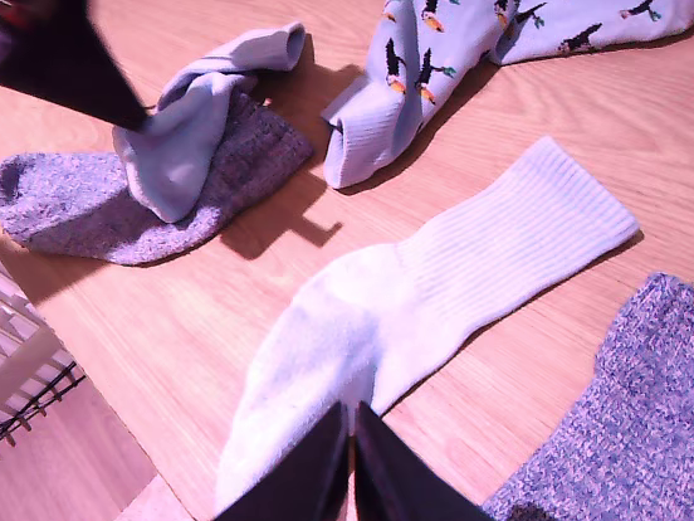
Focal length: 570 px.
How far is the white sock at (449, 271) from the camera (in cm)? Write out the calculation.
Real span ≈ 20.1 cm
Endpoints: (232, 426), (588, 173)
Span in the image = √((588 − 232)² + (426 − 173)²) = 437 px
Depth = focal length × real span / span in the image = 570 × 20.1 / 437 = 26.2 cm
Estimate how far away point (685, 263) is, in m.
0.249
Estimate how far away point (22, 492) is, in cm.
123.0
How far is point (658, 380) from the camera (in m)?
0.217
